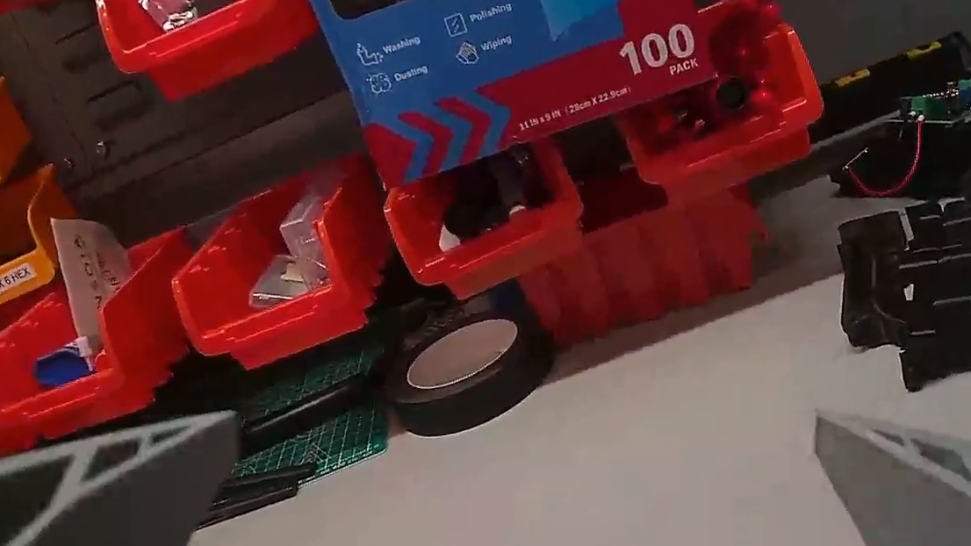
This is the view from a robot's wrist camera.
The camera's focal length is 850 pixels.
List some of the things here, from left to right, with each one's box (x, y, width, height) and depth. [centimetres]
- red plastic bin: [172, 160, 219, 210]; 51.4 cm
- black tape roll: [382, 289, 174, 146]; 54.2 cm
- red plastic bin: [385, 138, 198, 160]; 46.9 cm
- red plastic bin: [520, 172, 245, 175]; 52.7 cm

